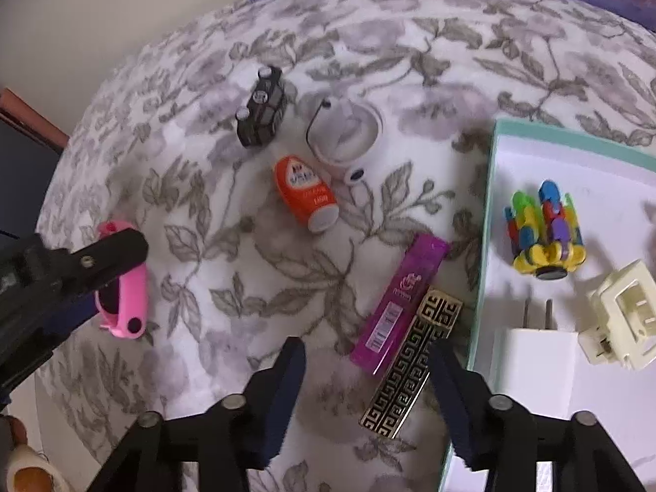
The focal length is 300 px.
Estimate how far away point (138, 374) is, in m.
0.198
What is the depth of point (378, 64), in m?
0.207
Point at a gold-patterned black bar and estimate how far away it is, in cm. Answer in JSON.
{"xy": [415, 363], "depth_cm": 14.1}
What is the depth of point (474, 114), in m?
0.179
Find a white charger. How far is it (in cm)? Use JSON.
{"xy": [533, 368], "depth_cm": 11.4}
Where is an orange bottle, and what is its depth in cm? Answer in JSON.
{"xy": [306, 198], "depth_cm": 16.9}
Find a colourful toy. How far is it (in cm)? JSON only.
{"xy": [547, 230], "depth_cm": 12.0}
